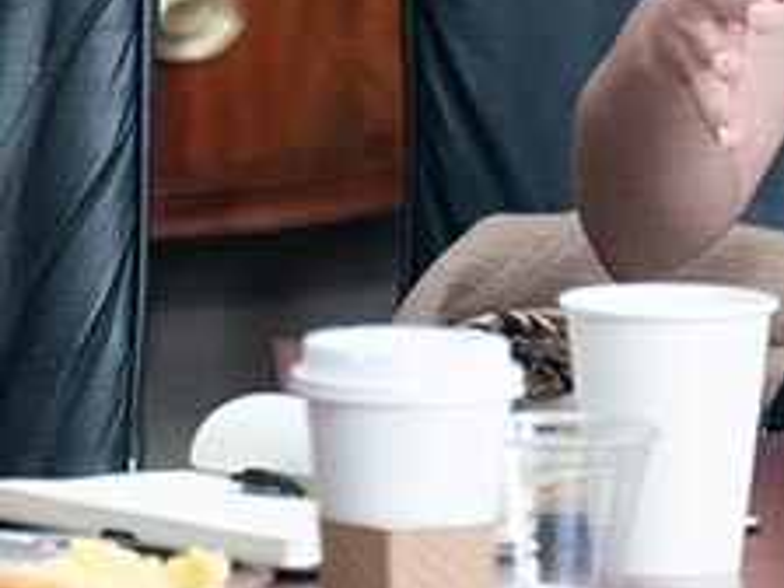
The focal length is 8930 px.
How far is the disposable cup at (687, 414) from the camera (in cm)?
355.9
